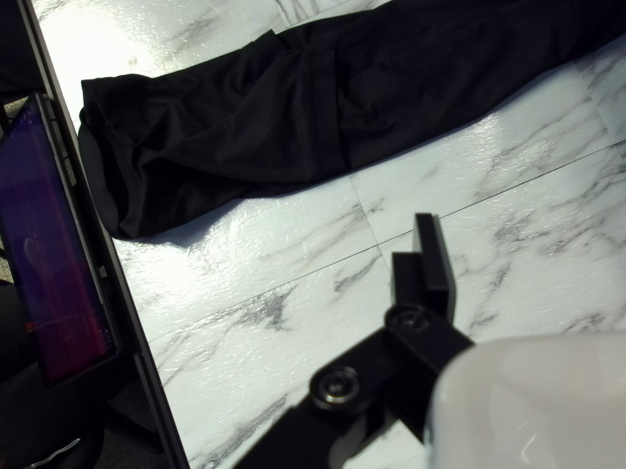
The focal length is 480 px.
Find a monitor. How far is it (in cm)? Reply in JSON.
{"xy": [50, 242], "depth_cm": 63.5}
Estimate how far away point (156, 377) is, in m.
0.582
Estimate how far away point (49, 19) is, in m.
0.649
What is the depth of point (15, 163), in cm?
67.1
